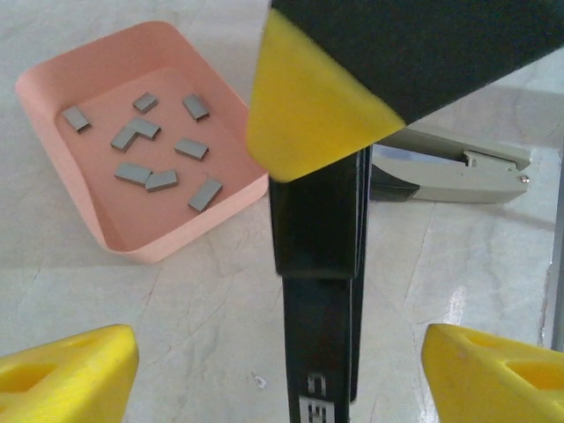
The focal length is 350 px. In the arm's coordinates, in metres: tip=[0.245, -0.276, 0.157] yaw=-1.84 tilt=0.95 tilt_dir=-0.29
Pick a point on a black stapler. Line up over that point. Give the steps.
Black stapler: pixel (322, 300)
Where the gripper would land: (271, 374)
Gap right in the picture ≈ 0.014 m
Gap up in the picture ≈ 0.014 m
Picture right, in the arm's axes = (cos(yaw), sin(yaw)) = (cos(-1.84), sin(-1.84)) = (-0.266, -0.964)
Picture up, in the arm's axes = (-sin(yaw), cos(yaw)) = (0.964, -0.266)
Move = gap right · picture right + gap up · picture up = 0.014 · (-0.266, -0.964) + 0.014 · (0.964, -0.266) = (0.010, -0.017) m
New position = tip + move = (0.245, -0.276) + (0.010, -0.017) = (0.255, -0.293) m
Length of the move = √(0.010² + (-0.017)²) = 0.01972 m
Lined up before moving (within 0.02 m)? 0.01972 < 0.02, so yes
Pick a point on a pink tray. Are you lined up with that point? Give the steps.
Pink tray: pixel (53, 97)
Where the gripper would land: (271, 374)
Gap right in the picture ≈ -0.181 m
Gap up in the picture ≈ 0.204 m
Picture right, in the arm's axes = (cos(yaw), sin(yaw)) = (cos(-1.84), sin(-1.84)) = (-0.266, -0.964)
Picture up, in the arm's axes = (-sin(yaw), cos(yaw)) = (0.964, -0.266)
Move = gap right · picture right + gap up · picture up = -0.181 · (-0.266, -0.964) + 0.204 · (0.964, -0.266) = (0.245, 0.120) m
New position = tip + move = (0.245, -0.276) + (0.245, 0.120) = (0.490, -0.156) m
Length of the move = √(0.245² + 0.120²) = 0.273 m
Lined up (within 0.02 m)? 0.273 ≥ 0.02, so no
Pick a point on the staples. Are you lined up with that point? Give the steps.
Staples: pixel (132, 173)
Where the gripper would land: (271, 374)
Gap right in the picture ≈ -0.108 m
Gap up in the picture ≈ 0.140 m
Picture right, in the arm's axes = (cos(yaw), sin(yaw)) = (cos(-1.84), sin(-1.84)) = (-0.266, -0.964)
Picture up, in the arm's axes = (-sin(yaw), cos(yaw)) = (0.964, -0.266)
Move = gap right · picture right + gap up · picture up = -0.108 · (-0.266, -0.964) + 0.140 · (0.964, -0.266) = (0.164, 0.067) m
New position = tip + move = (0.245, -0.276) + (0.164, 0.067) = (0.409, -0.209) m
Length of the move = √(0.164² + 0.067²) = 0.177 m
Lined up (within 0.02 m)? 0.177 ≥ 0.02, so no
